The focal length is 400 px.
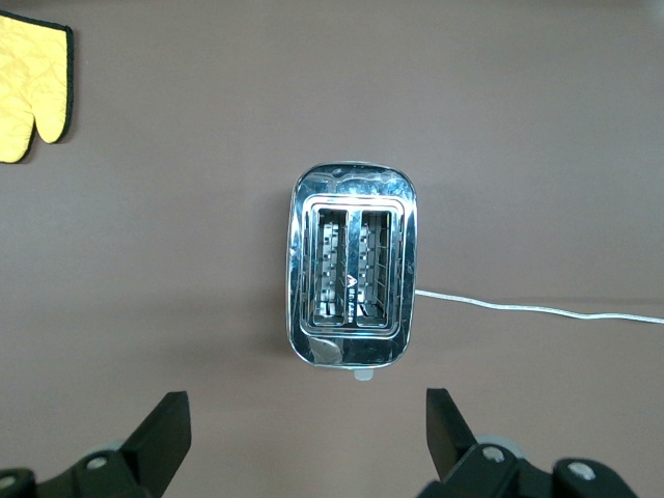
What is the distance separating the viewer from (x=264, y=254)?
0.66 meters

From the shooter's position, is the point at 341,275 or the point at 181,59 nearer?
the point at 341,275

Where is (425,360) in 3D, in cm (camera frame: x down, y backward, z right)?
(18.4, -67.2, 15.3)

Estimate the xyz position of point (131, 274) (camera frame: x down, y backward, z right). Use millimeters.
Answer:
(39, -651, -331)

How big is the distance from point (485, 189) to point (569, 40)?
0.28 meters

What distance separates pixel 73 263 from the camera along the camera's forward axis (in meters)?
0.65

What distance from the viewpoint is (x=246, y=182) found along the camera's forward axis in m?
0.65

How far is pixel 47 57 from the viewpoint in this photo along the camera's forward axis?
0.62m

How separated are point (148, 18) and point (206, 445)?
70.5 cm

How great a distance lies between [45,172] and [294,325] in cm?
49.4

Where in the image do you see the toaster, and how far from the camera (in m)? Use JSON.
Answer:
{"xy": [353, 275], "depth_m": 0.483}

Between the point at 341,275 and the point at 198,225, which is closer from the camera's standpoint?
the point at 341,275

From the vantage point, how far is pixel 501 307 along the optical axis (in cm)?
67.0

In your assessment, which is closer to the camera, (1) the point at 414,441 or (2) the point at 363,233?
(2) the point at 363,233

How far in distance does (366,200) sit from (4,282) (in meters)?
0.61

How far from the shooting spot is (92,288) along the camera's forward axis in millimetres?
650

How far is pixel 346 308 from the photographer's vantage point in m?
0.49

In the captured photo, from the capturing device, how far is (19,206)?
640 mm
